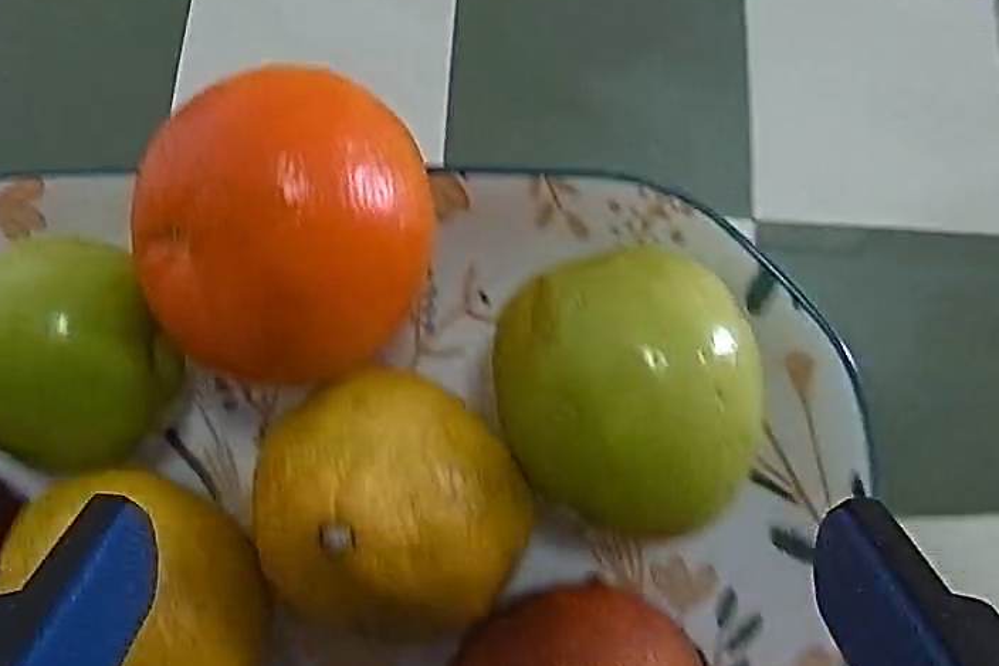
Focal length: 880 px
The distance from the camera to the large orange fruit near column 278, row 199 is 14.9 centimeters.
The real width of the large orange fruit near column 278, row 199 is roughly 5.9 centimeters.
